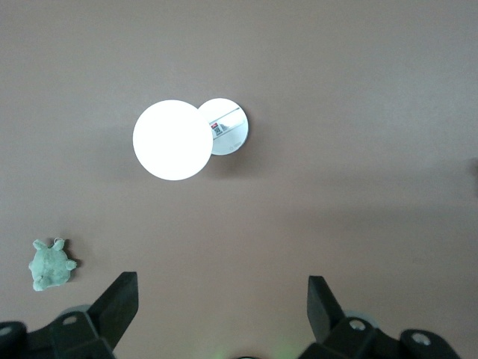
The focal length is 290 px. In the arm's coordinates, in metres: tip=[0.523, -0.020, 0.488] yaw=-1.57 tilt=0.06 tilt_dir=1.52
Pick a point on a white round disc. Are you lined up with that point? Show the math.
White round disc: pixel (172, 134)
Spot straight below the gripper: (250, 191)
Gap right in the image ~ -0.106 m
Gap up in the image ~ 0.113 m
Image right, in the arm's axes = (cos(yaw), sin(yaw)) = (cos(-1.57), sin(-1.57)) = (0.001, -1.000)
Image up, in the arm's axes = (-sin(yaw), cos(yaw)) = (1.000, 0.001)
Move = gap right * image right + gap up * image up = -0.106 * (0.001, -1.000) + 0.113 * (1.000, 0.001) = (0.113, 0.106) m
Goal = tip + move = (0.523, -0.020) + (0.113, 0.106) = (0.636, 0.086) m
Distance to move = sqrt(0.113**2 + 0.106**2) = 0.155 m
Lined up (within 0.02 m)? 0.155 >= 0.02, so no
